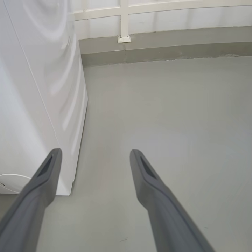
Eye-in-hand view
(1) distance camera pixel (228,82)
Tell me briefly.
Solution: Pixel (228,82) sits about 768 mm away.
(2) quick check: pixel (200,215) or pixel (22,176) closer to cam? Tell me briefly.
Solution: Pixel (22,176) is in front.
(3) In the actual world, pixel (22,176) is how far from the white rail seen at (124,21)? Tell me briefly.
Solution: The distance is about 855 mm.
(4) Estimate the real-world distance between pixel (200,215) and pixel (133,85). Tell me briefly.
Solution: Best guess: 545 mm.
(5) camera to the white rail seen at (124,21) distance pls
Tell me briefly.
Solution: Close to 862 mm.
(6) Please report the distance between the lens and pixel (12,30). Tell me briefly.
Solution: 174 mm or so.
